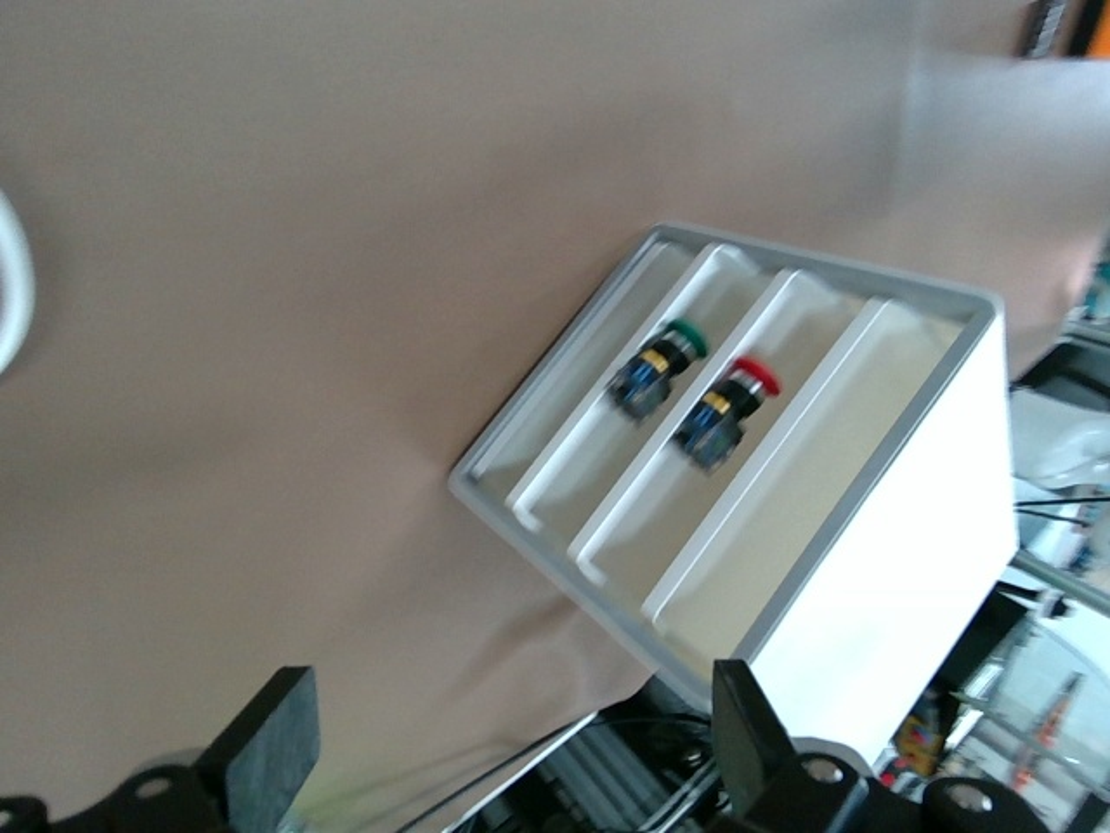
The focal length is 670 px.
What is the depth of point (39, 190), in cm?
33.0
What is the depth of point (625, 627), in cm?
40.2
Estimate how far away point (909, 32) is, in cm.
68.3
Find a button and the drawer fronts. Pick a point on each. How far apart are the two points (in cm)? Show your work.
Button: pixel (729, 401), depth ≈ 44.8 cm
Drawer fronts: pixel (892, 550), depth ≈ 40.7 cm
Offset in the image plane ≈ 12.9 cm
Depth offset = 44.8 - 40.7 = 4.1 cm
Distance = sqrt(offset in the image plane^2 + depth offset^2) = sqrt(12.9^2 + 4.1^2) = 13.5 cm
